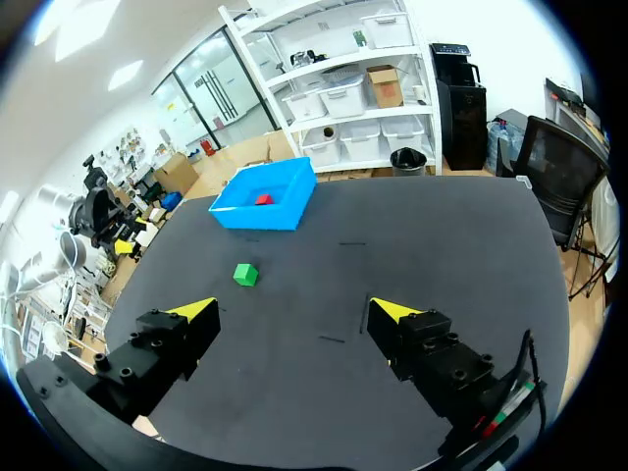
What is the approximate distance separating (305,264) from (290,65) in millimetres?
1628

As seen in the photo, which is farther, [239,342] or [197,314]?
[239,342]

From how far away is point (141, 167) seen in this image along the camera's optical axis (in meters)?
2.682

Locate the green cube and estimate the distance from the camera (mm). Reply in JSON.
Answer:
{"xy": [246, 276], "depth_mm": 347}

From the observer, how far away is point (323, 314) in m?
0.277

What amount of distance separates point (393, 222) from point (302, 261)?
17.4 cm

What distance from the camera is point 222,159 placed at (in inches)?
131.75

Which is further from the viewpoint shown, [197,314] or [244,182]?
[244,182]

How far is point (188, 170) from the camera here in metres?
2.993

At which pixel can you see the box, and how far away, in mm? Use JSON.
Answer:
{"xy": [286, 215], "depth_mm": 387}

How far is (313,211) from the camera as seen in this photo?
1.425 ft

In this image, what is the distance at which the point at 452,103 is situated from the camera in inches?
36.77

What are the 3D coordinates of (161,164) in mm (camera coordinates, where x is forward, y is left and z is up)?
(2790, 2364, 1092)

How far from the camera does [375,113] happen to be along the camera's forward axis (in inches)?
44.99

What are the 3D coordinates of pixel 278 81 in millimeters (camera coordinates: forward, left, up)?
(1183, 167, 1033)

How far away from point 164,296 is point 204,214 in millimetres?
301

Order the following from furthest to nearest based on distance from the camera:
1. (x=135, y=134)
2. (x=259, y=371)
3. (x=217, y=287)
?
(x=135, y=134)
(x=217, y=287)
(x=259, y=371)

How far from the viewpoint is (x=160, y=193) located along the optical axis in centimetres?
299.5

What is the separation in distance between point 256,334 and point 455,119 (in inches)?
65.10
